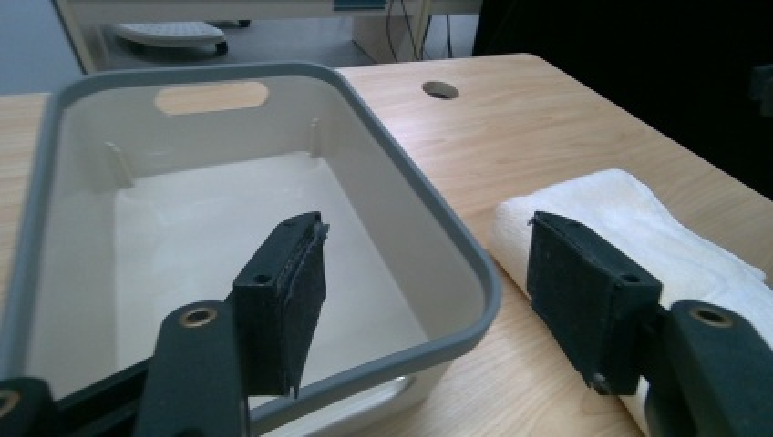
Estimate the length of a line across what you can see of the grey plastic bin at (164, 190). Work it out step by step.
True span ≈ 22.1 cm
Opposite edges: (27, 203), (498, 284)
Span in pixels = √((498 − 27)² + (284 − 203)²) = 478 px
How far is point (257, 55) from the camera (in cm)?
175.1
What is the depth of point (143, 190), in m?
0.314
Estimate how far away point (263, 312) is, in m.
0.070
